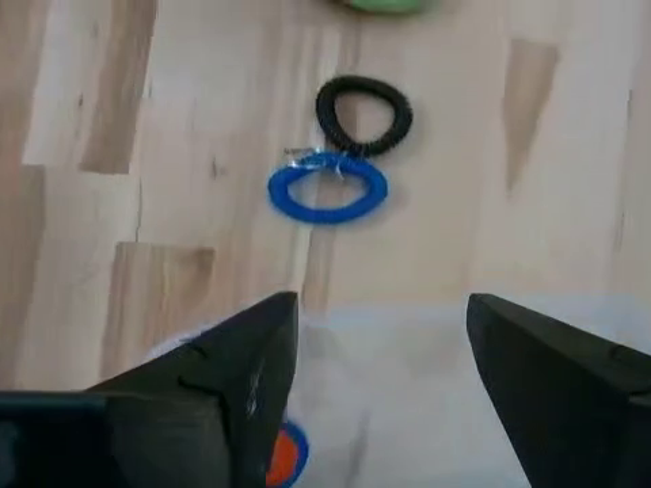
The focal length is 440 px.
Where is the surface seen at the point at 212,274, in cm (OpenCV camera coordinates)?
(-6.6, 1.8, 25.9)

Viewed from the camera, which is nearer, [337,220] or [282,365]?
[282,365]

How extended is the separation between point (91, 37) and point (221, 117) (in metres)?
0.08

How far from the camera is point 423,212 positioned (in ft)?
0.99

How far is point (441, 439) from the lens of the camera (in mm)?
290

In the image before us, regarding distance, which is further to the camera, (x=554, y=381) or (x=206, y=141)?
(x=206, y=141)

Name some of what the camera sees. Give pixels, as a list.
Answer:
- black ring (365, 111)
- blue ring (328, 191)

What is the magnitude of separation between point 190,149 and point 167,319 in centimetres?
9.9

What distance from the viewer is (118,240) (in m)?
0.25

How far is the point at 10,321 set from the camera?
0.750 feet

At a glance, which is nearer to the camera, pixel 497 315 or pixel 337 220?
pixel 497 315

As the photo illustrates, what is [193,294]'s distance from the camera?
0.26 meters

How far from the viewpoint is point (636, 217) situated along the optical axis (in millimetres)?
353

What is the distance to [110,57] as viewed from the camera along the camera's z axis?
0.822 feet

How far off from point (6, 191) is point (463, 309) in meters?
0.28

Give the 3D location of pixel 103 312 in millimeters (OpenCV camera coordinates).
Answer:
(-121, 38, 241)

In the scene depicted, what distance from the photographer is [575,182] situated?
342 millimetres

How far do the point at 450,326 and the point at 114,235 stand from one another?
0.721 ft
